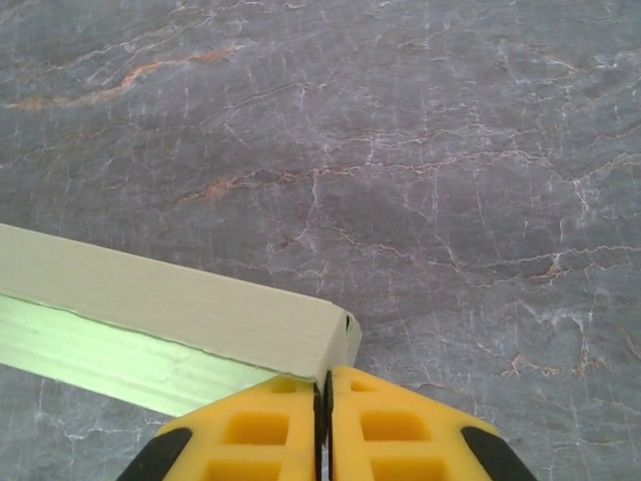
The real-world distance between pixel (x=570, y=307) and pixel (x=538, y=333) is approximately 0.8in.
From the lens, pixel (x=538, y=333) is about 7.8in away.
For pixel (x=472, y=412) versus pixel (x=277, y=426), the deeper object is pixel (x=472, y=412).
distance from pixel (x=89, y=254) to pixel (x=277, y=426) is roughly 3.7in
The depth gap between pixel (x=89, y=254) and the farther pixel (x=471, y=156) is 3.9in.
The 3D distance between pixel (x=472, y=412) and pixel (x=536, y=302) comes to 2.6in.
